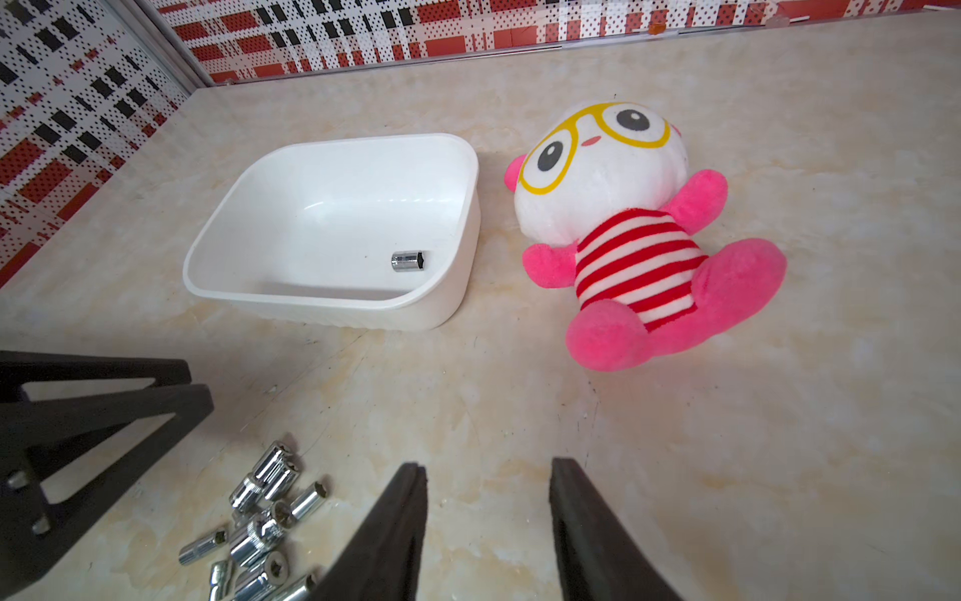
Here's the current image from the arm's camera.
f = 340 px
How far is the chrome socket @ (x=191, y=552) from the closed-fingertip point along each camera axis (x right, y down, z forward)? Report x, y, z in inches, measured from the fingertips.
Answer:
(-7.7, 4.3, 5.1)
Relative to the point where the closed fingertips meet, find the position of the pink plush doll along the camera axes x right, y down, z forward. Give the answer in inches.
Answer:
(3.2, -4.0, 4.4)
